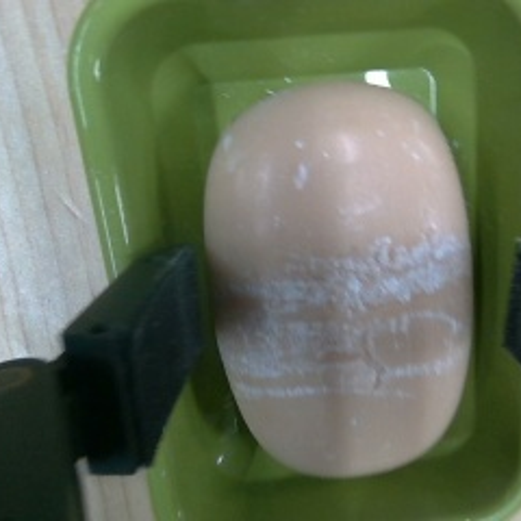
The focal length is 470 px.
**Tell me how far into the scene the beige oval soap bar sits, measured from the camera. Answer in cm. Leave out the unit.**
8.3

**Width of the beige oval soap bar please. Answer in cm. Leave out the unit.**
4.9

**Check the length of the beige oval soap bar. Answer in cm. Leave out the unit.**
7.7

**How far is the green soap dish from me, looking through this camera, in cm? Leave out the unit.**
10.5

